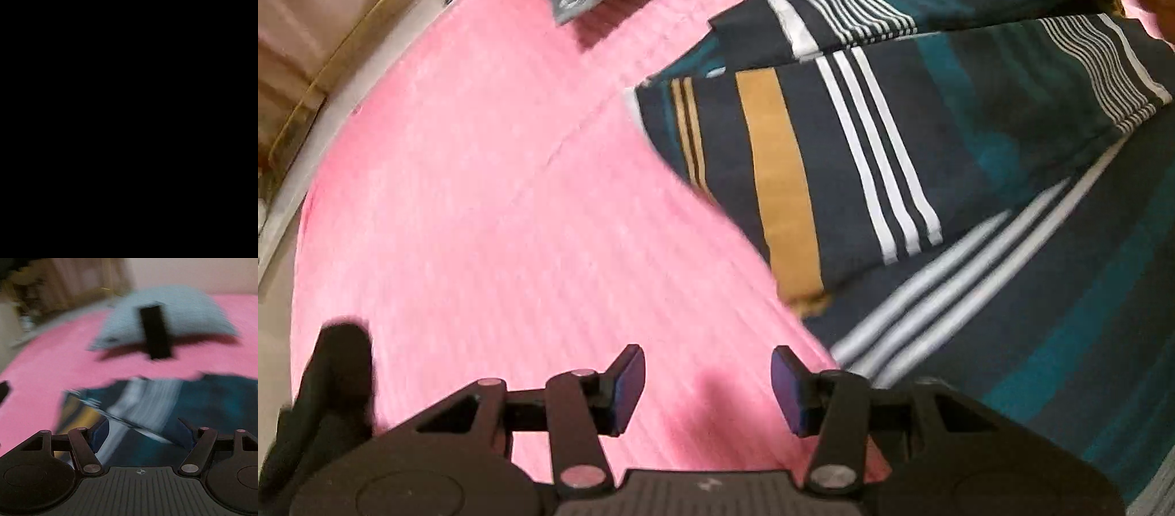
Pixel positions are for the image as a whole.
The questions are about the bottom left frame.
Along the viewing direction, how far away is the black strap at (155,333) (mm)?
407 mm

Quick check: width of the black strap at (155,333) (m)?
0.061 m

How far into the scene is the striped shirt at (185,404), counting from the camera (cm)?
28.0 cm

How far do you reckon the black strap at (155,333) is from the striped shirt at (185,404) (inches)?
8.3 in

